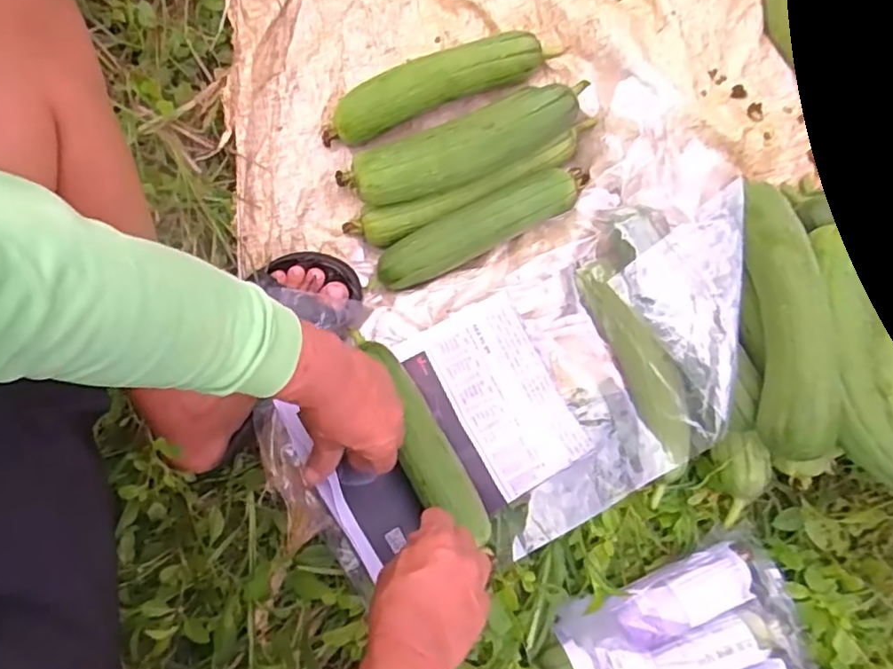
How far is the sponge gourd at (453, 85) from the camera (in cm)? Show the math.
Edge pixels: (325, 143), (563, 50)
Real size ≈ 27.9 cm
Size in the image = sqrt((563 - 325)^2 + (143 - 50)^2) = 256 px
Focal length ≈ 620 px
Depth = focal length * real size / size in the image = 620 * 27.9 / 256 = 67.6 cm
